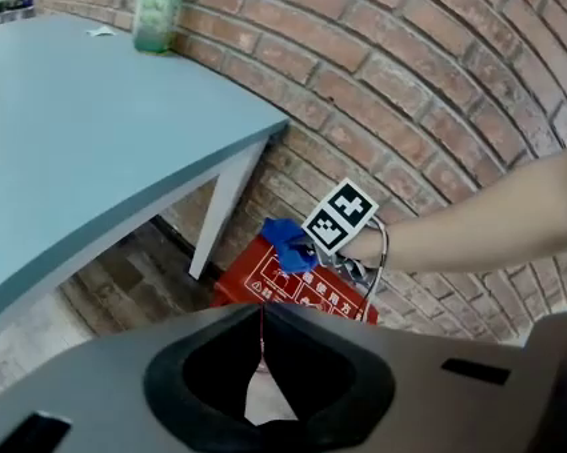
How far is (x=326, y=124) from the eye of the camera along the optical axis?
0.338m

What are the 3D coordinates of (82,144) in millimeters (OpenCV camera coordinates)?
(-175, -69, 118)

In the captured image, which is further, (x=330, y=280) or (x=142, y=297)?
(x=142, y=297)

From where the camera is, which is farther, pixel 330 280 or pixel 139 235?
pixel 139 235

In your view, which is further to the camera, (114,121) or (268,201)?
(268,201)

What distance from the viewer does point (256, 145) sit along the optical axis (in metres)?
0.338

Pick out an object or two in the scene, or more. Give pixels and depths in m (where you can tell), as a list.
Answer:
- box [291,289]: 0.408 m
- green container [158,15]
- cloth [288,244]: 0.411 m

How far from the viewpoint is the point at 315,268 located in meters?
0.462

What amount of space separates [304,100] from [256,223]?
1.130 feet

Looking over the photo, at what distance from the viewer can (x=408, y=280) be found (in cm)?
46.6

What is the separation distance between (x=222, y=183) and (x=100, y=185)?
317 mm

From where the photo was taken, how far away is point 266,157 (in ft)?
1.404

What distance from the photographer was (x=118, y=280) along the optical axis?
2.192 feet

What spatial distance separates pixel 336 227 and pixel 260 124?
0.613ft

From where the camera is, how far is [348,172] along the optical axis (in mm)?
376

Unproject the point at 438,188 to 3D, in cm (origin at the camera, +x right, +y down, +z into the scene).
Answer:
(28.5, -6.4, 32.2)

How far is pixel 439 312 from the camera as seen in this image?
482 mm

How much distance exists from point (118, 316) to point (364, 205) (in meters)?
0.905
